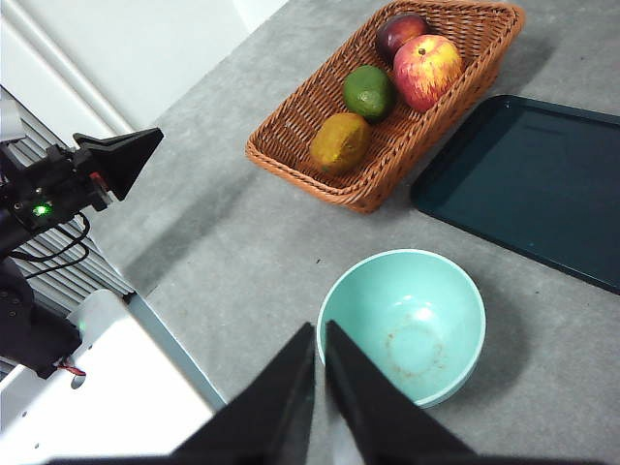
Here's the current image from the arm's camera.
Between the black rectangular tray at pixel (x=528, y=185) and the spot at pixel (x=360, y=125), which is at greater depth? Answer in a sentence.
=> My answer is the spot at pixel (x=360, y=125).
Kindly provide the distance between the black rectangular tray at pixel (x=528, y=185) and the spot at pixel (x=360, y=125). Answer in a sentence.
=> It comes to 0.172 m.
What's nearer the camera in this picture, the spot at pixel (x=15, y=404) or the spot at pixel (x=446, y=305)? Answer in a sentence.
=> The spot at pixel (x=446, y=305) is closer to the camera.
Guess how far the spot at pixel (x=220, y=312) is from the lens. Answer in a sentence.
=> Its depth is about 0.450 m.
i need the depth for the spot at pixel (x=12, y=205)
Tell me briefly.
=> 0.372 m.
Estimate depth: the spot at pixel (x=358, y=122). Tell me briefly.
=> 0.456 m.
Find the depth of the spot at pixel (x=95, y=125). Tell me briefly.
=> Maybe 1.206 m.
